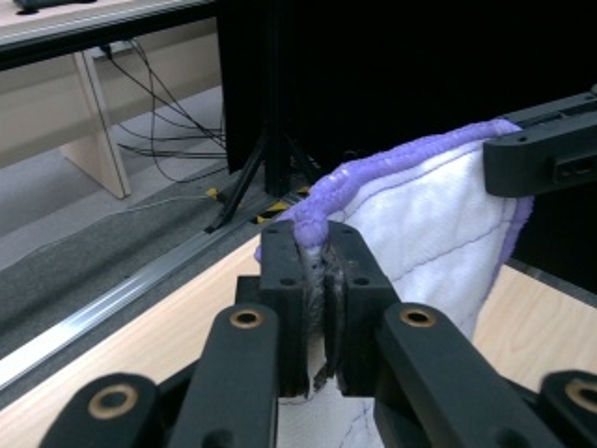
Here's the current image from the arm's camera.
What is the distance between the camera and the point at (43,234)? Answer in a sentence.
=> The photo places the point at (43,234) at a depth of 1.49 m.
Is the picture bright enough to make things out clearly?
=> Mostly yes, though the image is a little soft and the black area at the upper right shows little detail.
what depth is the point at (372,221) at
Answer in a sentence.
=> The distance between the lens and the point at (372,221) is 0.12 m.
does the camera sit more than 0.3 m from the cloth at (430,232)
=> No
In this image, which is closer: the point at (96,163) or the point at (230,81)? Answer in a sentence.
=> Of the point at (230,81) and the point at (96,163), the one nearer the lens is the point at (230,81).
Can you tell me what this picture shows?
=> A black gripper pinches the edge of a white cloth with a purple border above a light wooden surface, while another dark gripper holds the cloth at the right, with cables and furniture in the background.
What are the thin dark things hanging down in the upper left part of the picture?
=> They are black cables hanging down to the floor.
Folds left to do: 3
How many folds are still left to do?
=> 3 folds
